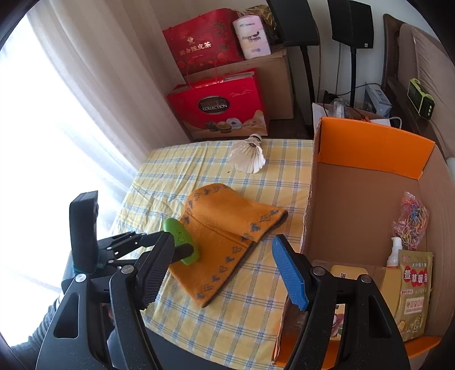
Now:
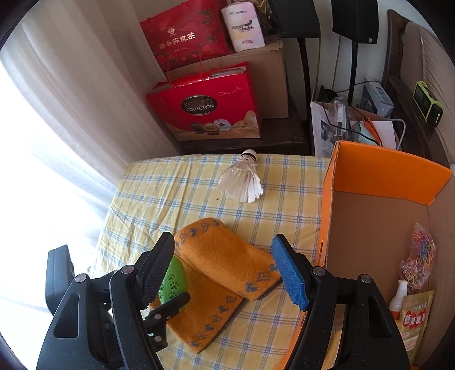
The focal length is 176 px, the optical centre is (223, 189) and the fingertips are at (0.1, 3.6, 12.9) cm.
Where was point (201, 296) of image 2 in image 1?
[209, 249]
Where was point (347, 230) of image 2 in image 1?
[337, 193]
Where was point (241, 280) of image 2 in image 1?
[246, 222]
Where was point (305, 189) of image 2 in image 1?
[301, 163]
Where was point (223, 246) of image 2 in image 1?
[231, 200]
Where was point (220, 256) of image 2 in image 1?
[229, 206]
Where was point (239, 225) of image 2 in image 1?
[245, 190]
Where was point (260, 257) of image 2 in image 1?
[262, 207]
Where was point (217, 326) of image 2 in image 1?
[222, 277]
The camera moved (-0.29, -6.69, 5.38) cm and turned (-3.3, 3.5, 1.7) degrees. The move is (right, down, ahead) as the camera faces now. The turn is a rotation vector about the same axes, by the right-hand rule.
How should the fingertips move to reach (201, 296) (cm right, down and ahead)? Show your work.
Match in image 1: (209, 249)
Lens distortion: too large to triangulate
Depth ≈ 20.0 cm
Right of the camera ≈ -2.9 cm
Down from the camera ≈ 14.2 cm
From the fingertips = (right, down, depth) − fingertips = (-2.9, 14.2, 20.0) − (0.1, 3.6, 12.9) = (-3.0, 10.6, 7.1) cm
Between the fingers? no
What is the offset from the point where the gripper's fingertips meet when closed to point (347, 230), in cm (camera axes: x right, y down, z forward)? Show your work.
Match in image 1: (337, 193)
Lens distortion: too large to triangulate
Depth ≈ 18.9 cm
Right of the camera ≈ 16.8 cm
Down from the camera ≈ 5.5 cm
From the fingertips = (right, down, depth) − fingertips = (16.8, 5.5, 18.9) − (0.1, 3.6, 12.9) = (16.7, 1.9, 6.0) cm
Between the fingers? no
